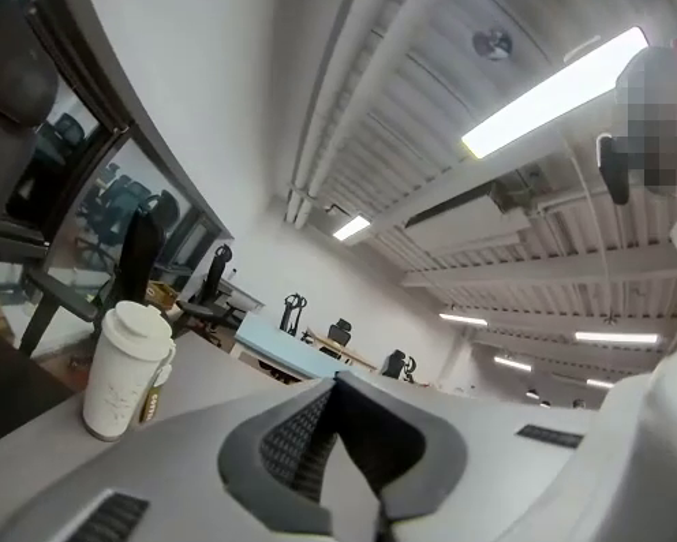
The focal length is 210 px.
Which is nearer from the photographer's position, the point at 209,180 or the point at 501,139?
the point at 501,139

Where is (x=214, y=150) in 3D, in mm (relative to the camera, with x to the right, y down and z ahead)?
(-919, -902, 1261)

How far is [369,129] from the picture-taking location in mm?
1891

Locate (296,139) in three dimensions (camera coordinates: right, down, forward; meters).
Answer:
(-0.497, -1.592, 2.209)

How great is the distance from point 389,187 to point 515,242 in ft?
5.343

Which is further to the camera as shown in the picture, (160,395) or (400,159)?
(400,159)

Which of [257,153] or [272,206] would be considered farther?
[272,206]

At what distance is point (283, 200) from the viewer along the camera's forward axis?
4.048 metres

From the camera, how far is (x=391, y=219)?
2.696m

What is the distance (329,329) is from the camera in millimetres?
3623

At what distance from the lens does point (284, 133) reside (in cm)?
217.1

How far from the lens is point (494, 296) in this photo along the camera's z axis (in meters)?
3.387

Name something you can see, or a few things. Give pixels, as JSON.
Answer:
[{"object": "cup", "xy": [130, 367]}]

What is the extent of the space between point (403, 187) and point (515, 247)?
1642mm

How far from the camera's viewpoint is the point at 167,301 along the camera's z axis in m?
1.853

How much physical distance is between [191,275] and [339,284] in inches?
109.23

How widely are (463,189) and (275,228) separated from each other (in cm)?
334.0

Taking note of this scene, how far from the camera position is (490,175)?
1.333m
